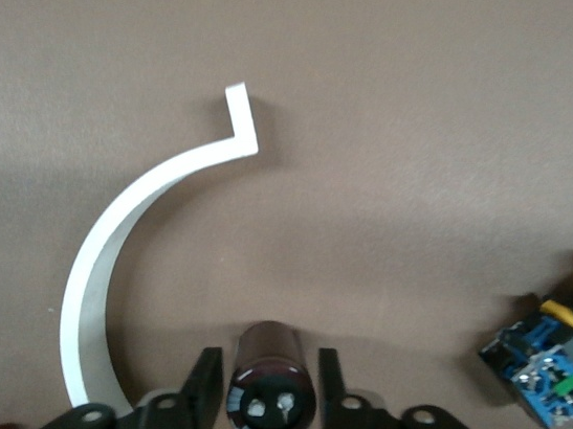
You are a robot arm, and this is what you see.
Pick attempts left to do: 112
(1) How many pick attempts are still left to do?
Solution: There are 112 pick attempts left to do.
(2) Can you tell me whether the capacitor located at (271, 386) or the surface at (51, 351) is closer to the camera?
Solution: The capacitor located at (271, 386) sits closer.
(3) How far is the capacitor located at (271, 386) located from the surface at (12, 262), in m?
Solution: They're about 0.122 meters apart.
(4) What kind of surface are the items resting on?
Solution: They are resting on a plain, flat, brownish-grey surface.
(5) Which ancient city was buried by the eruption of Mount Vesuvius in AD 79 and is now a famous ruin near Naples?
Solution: Pompeii
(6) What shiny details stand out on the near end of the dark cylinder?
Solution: Two silvery metal terminals
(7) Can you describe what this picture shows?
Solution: A white curved strip with a bent end lies near a dark cylinder with metal terminals, with black bracket-like parts along the bottom and part of a blue electronic board at the right edge.
